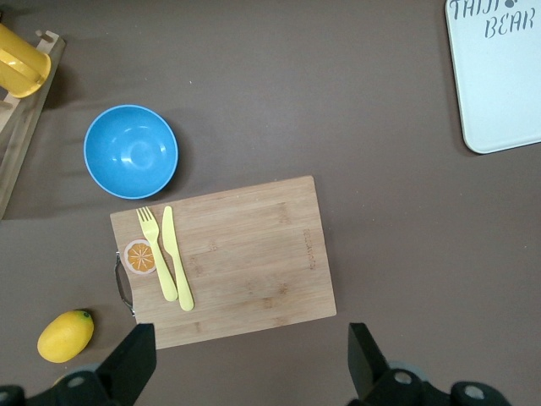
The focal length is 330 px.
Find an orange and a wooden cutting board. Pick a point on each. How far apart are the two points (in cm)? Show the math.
Orange: at (138, 255), depth ~ 52.3 cm
Wooden cutting board: at (252, 243), depth ~ 53.0 cm
Gap across the image ~ 18.4 cm
Depth gap = 53.0 - 52.3 = 0.7 cm
Total distance = sqrt(gap across the image**2 + depth gap**2) = sqrt(18.4**2 + 0.7**2) = 18.4 cm
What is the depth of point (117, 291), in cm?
54.1
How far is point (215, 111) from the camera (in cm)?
52.0
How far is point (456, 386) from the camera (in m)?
0.099
